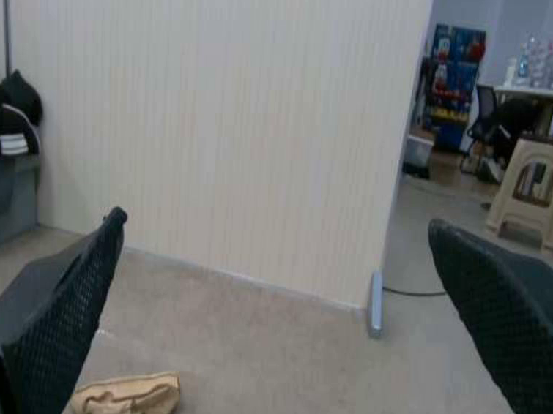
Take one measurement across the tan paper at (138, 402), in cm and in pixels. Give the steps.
True size ≈ 18.9 cm
Endpoints: (72, 411), (180, 398)
Apparent size = sqrt((180 - 72)^2 + (411 - 398)^2) = 109 px
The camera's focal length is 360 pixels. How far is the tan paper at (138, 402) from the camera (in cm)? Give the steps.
Depth = focal length * true size / apparent size = 360 * 18.9 / 109 = 62.4 cm
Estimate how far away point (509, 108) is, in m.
3.939
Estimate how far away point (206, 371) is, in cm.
81.1
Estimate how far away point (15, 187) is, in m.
1.147
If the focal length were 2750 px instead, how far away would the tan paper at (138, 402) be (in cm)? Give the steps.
Depth = focal length * true size / apparent size = 2750 * 18.9 / 109 = 476.8 cm
